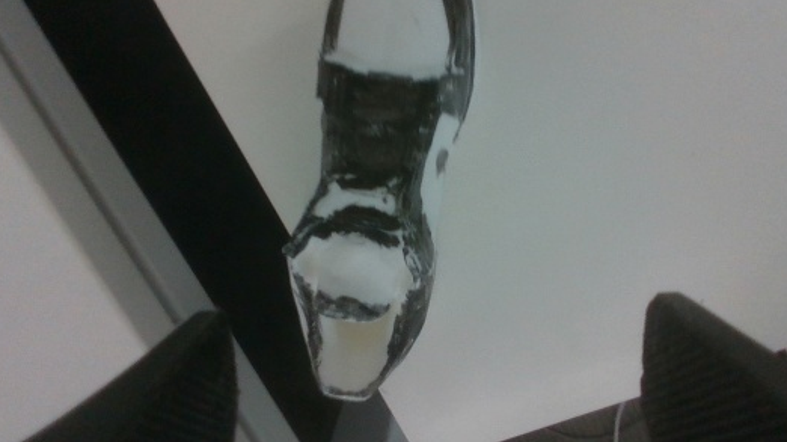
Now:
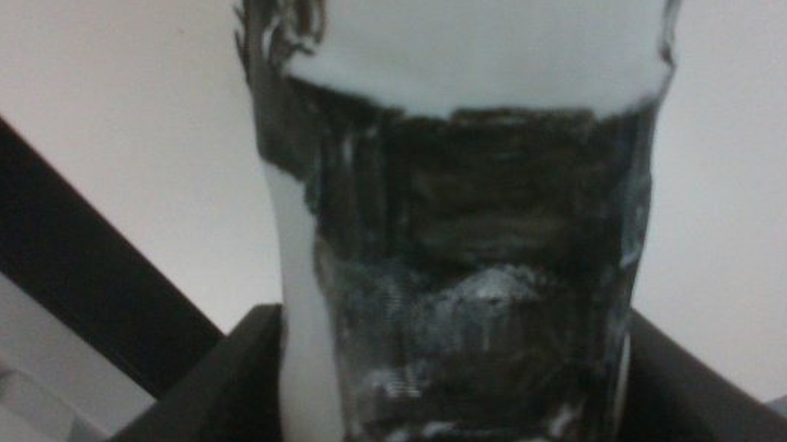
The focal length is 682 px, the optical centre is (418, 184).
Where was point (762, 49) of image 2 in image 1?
[607, 151]
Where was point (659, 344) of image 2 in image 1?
on the gripper
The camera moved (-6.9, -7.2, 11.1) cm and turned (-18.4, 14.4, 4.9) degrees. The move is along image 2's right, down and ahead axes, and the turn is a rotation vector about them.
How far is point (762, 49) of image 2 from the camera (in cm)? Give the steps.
Same point in image 1: (607, 151)
Lens distortion: small
With the camera's turn undone = (607, 151) rotated by (18.4, -14.4, -4.9) degrees = (423, -85)
Shift in x = 423 − 762 = -339 px
Pixels from centre = 423 − 418 = 5 px
Depth = (focal length × move right − pixels from centre × move ahead) ÷ shift = (682 × (-6.9) − 5 × 11.1) ÷ (-339) = (-4705.8 − 55.5) ÷ (-339) = -4761.3 ÷ (-339) = 14.0 cm
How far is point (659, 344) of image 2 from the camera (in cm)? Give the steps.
Same point in image 1: it moves with the camera, so can't triangulate
Estimated depth ≈ 9.8 cm
